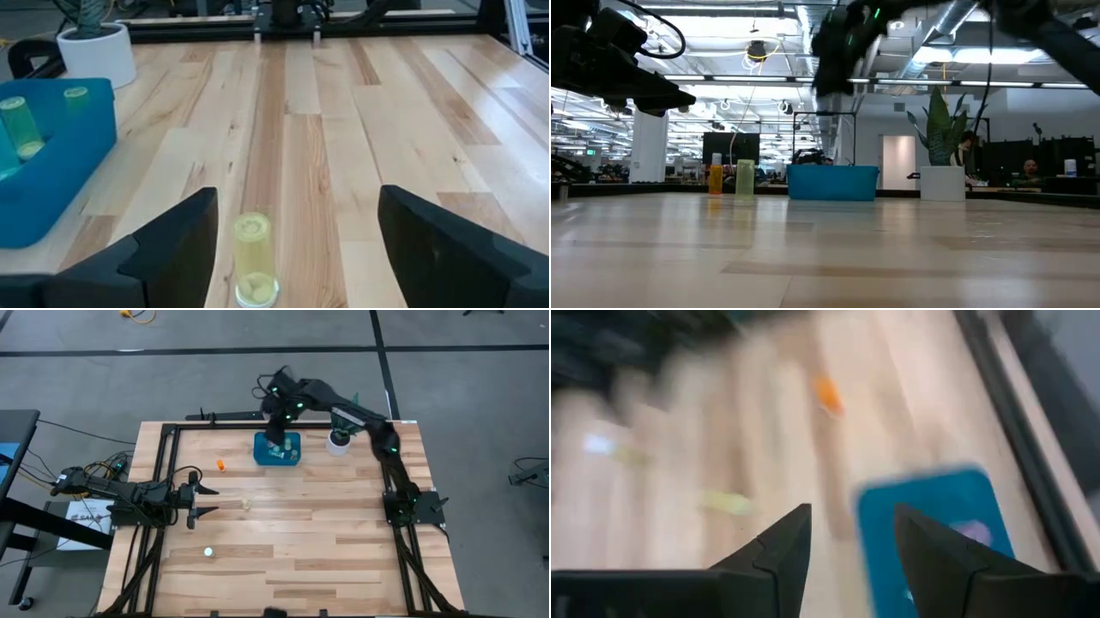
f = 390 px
The forward distance from the fingertips along the gripper's pointing direction to the pale yellow bottle at (254, 262) is nine centimetres.
In this image, the pale yellow bottle at (254, 262) sits on the gripper's left.
